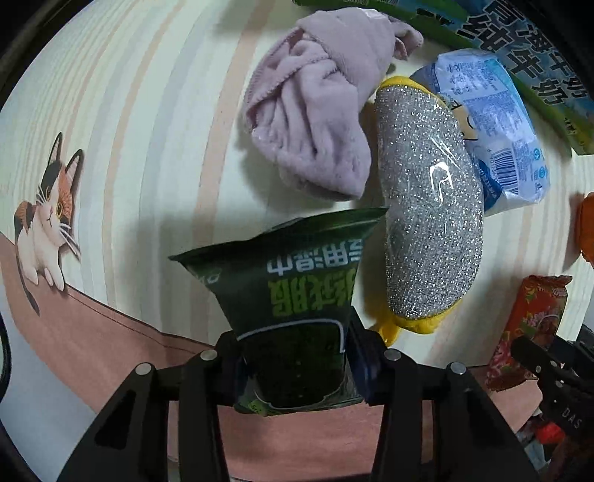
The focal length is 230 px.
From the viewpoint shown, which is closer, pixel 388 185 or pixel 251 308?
pixel 251 308

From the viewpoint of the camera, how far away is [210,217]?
13.7 centimetres

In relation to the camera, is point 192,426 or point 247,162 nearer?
point 192,426

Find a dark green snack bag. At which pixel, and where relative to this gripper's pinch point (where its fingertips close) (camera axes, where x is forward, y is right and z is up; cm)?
(289, 274), offset (-6.3, -0.3, 2.7)

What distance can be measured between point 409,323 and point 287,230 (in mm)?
81

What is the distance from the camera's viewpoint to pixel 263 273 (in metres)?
0.067

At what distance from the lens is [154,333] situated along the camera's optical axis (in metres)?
0.144

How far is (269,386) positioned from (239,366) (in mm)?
18

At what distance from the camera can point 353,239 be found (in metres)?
0.067

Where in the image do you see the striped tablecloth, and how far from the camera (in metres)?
(148, 111), 0.122 metres

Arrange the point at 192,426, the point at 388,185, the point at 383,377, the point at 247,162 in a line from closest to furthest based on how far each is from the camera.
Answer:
the point at 192,426 < the point at 383,377 < the point at 388,185 < the point at 247,162

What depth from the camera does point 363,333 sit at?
0.286ft

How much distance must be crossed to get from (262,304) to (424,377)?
0.063 meters

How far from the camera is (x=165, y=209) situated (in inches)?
5.38

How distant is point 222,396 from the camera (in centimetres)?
5.9

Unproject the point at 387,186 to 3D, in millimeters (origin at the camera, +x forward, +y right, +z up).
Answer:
(93, 38, 27)

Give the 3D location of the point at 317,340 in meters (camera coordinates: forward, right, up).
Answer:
(0.076, 0.006, -0.032)

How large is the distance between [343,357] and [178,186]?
0.457ft

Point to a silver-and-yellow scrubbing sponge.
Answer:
[430,208]

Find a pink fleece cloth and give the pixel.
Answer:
(319, 111)

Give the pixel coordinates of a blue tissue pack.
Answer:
(493, 122)

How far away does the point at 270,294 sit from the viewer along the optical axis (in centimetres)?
6.9
